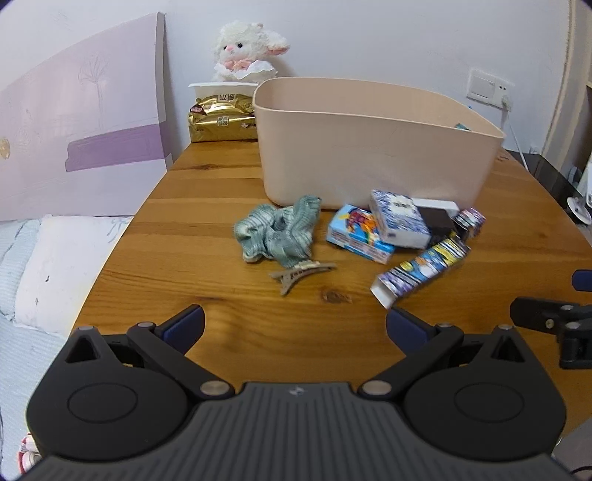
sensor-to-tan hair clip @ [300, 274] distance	23.5 centimeters
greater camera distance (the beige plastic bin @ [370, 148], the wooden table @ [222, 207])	The wooden table
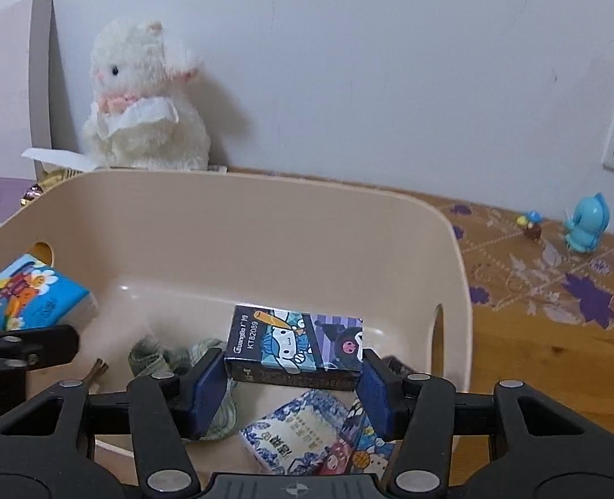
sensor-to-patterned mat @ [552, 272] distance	39.4 centimeters
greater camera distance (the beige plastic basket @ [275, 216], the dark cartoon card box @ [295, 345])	The beige plastic basket
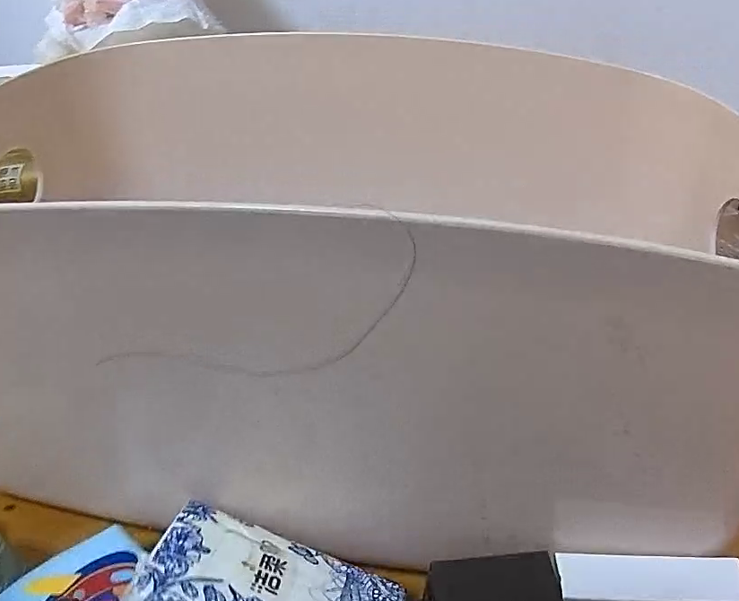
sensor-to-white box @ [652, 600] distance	15.0 centimeters
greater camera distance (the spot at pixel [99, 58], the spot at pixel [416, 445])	The spot at pixel [99, 58]
